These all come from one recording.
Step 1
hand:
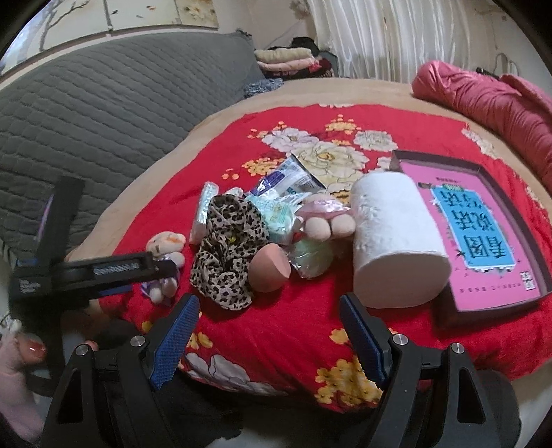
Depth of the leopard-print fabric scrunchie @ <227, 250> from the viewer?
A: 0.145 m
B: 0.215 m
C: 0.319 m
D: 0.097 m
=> B: 0.215 m
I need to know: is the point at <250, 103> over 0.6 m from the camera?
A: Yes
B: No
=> A: Yes
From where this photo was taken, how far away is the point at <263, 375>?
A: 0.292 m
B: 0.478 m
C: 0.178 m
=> C: 0.178 m
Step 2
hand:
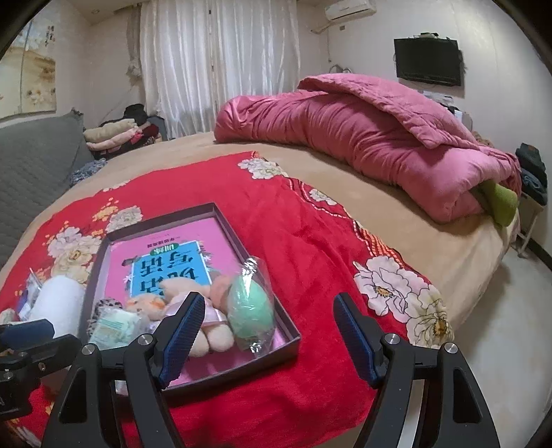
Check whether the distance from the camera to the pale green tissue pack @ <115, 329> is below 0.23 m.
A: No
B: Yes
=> B: Yes
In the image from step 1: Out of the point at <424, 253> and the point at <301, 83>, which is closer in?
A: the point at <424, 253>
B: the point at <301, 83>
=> A: the point at <424, 253>
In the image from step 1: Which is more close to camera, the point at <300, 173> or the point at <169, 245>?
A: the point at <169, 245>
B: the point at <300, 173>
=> A: the point at <169, 245>
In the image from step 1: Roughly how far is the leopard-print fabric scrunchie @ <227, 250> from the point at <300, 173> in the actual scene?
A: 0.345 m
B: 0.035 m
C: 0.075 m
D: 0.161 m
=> D: 0.161 m
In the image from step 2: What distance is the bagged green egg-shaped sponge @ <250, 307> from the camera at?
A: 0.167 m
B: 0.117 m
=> A: 0.167 m
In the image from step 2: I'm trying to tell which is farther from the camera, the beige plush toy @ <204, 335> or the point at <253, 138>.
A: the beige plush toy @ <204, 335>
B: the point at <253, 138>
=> B: the point at <253, 138>
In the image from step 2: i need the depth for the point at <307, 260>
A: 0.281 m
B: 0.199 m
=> A: 0.281 m
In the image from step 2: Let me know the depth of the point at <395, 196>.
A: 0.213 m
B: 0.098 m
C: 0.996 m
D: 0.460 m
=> D: 0.460 m
